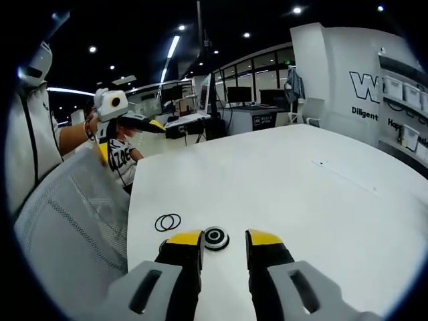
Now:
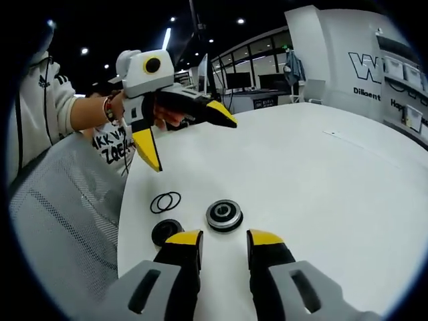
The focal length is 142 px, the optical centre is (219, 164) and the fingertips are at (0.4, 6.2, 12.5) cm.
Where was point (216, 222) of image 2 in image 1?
[209, 243]
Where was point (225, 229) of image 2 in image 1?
[216, 248]
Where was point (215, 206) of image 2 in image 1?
[208, 231]
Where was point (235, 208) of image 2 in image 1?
[224, 234]
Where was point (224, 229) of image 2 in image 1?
[216, 248]
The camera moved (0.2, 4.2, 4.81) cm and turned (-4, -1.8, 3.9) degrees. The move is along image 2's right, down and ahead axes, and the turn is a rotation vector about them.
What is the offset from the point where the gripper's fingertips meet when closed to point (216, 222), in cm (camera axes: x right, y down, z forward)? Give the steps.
Same point in image 1: (209, 243)
Lens distortion: too large to triangulate
Depth ~ 14.8 cm
Right of the camera ~ -0.4 cm
Down from the camera ~ 6.4 cm
Offset = (right, down, depth) - fingertips = (-0.4, 6.4, 14.8) - (0.4, 6.2, 12.5) = (-0.8, 0.2, 2.3) cm
Between the fingers? no
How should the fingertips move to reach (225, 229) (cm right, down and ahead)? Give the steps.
Same point in image 1: (216, 248)
Lens distortion: too large to triangulate
Depth ~ 14.5 cm
Right of the camera ~ 0.6 cm
Down from the camera ~ 7.2 cm
Offset = (right, down, depth) - fingertips = (0.6, 7.2, 14.5) - (0.4, 6.2, 12.5) = (0.2, 1.0, 2.0) cm
Between the fingers? no
